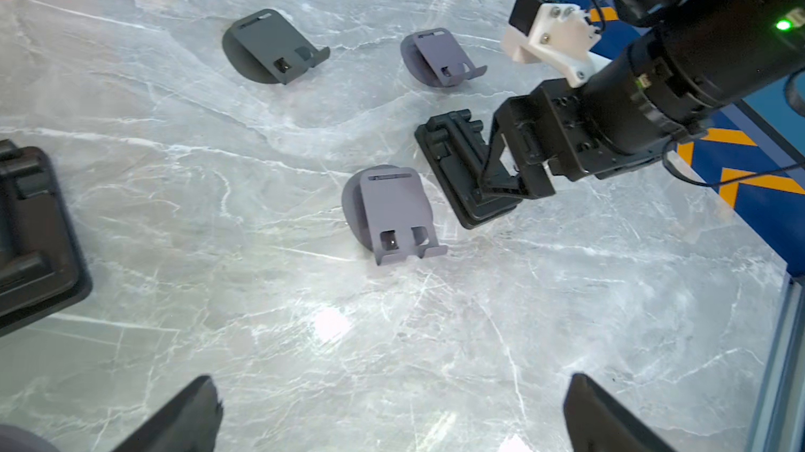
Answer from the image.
More than 0.03 m wide: is that true of the grey stand at (385, 204)? (yes/no)

yes

Depth reading at the grey stand at (385, 204)? (Unit: meters) Just the number.

0.30

